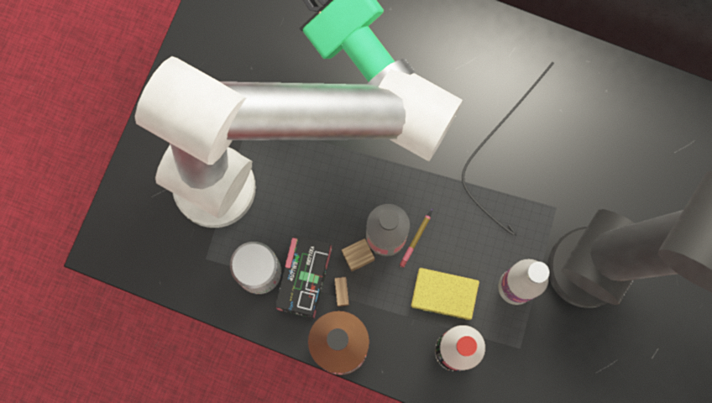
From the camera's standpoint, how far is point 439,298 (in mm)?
1827

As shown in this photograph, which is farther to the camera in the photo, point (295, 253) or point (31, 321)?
point (31, 321)

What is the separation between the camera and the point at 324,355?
1578 mm

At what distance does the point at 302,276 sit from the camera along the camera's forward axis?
1.78 metres

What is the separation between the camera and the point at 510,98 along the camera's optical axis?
1911 mm

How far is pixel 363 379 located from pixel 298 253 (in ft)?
0.78

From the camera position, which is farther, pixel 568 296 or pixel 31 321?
pixel 31 321

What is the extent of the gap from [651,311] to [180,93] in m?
0.89

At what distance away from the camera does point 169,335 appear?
266.4 centimetres

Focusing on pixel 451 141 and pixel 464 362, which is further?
pixel 451 141

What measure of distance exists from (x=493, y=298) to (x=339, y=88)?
49.9 centimetres

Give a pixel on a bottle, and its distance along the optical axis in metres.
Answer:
(338, 342), 1.532 metres

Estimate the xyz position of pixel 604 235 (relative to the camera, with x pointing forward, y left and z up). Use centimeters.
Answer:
(163.8, -36.5, -5.0)

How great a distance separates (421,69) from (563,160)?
0.29 metres

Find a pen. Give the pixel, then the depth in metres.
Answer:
[416, 239], 1.860 metres

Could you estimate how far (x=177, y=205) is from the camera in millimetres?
1847

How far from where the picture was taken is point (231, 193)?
172.9 centimetres

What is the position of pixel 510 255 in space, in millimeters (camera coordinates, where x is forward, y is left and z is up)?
(1865, -258, -91)

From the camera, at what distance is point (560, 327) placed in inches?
72.65
